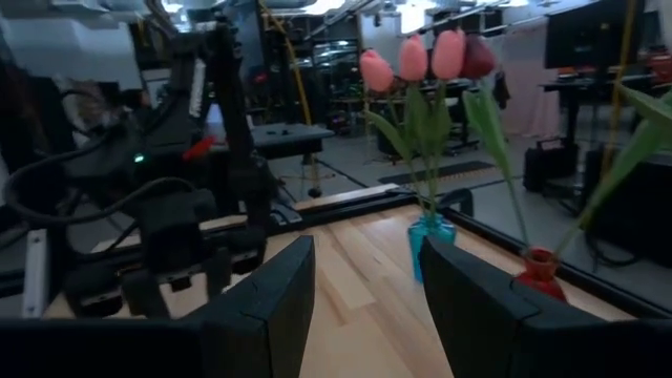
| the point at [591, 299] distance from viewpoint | 430 millimeters |
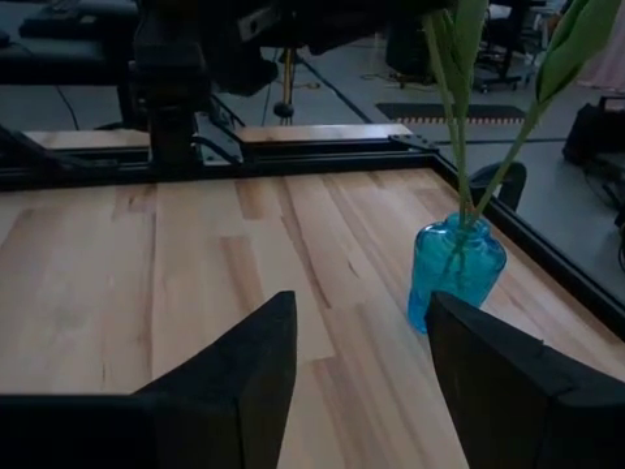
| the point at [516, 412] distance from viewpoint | 65 millimeters |
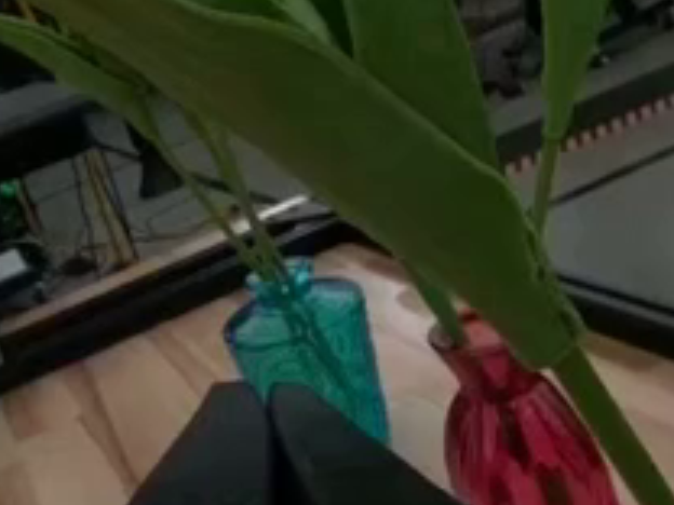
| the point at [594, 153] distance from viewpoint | 3579 millimeters |
